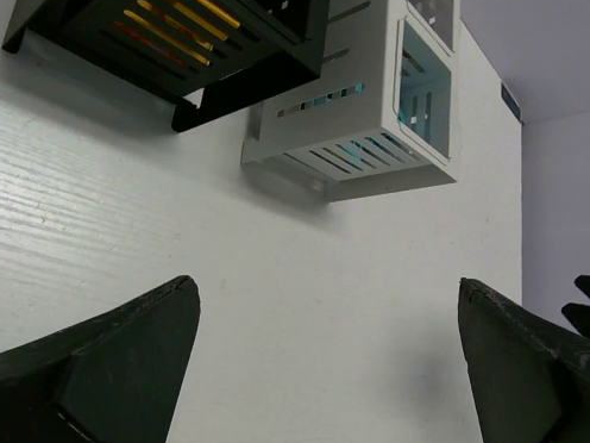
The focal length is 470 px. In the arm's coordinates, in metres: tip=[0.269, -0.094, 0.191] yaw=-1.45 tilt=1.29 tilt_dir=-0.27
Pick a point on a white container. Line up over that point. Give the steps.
White container: at (366, 130)
Going straight down, the gripper lands at: (71, 305)
Gap right in the image ≈ 0.108 m
Gap up in the image ≈ 0.109 m
Image right, in the arm's axes = (cos(yaw), sin(yaw)) = (cos(-1.45), sin(-1.45)) = (0.121, -0.993)
Image up, in the arm's axes = (-sin(yaw), cos(yaw)) = (0.993, 0.121)
Move = gap right × image right + gap up × image up = 0.108 × (0.121, -0.993) + 0.109 × (0.993, 0.121) = (0.121, -0.094) m
Goal = tip + move = (0.269, -0.094) + (0.121, -0.094) = (0.390, -0.188) m
Length of the move = √(0.121² + (-0.094)²) = 0.153 m
Already lined up (within 0.02 m)? 0.153 ≥ 0.02, so no
